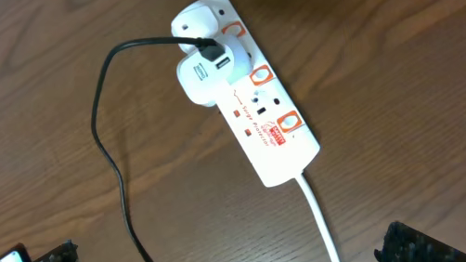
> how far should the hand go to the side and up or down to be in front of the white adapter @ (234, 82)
1.2 centimetres right / 1.2 centimetres up
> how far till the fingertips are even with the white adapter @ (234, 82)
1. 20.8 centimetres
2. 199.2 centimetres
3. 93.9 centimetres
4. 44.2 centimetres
1. 20.8 centimetres
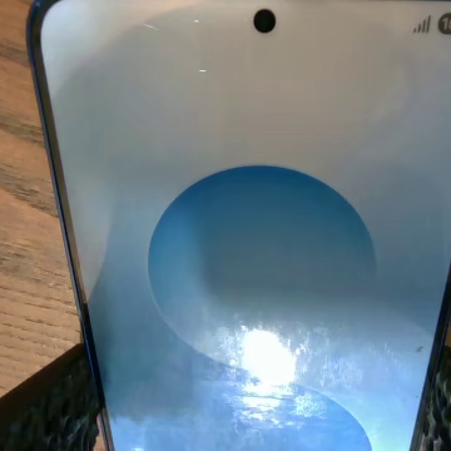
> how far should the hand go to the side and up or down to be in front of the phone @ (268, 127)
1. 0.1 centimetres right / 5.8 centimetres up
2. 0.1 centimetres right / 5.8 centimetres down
1. 0.1 centimetres right / 5.8 centimetres up
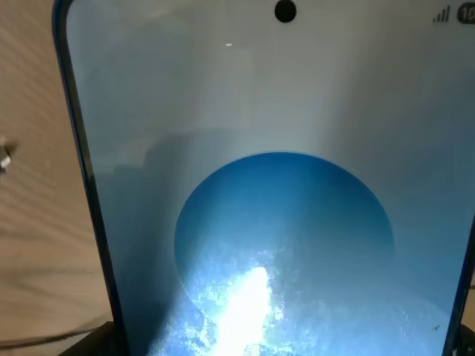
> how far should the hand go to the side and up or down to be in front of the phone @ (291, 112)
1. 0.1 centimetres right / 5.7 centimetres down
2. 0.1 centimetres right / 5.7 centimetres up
2. 0.1 centimetres right / 5.7 centimetres up
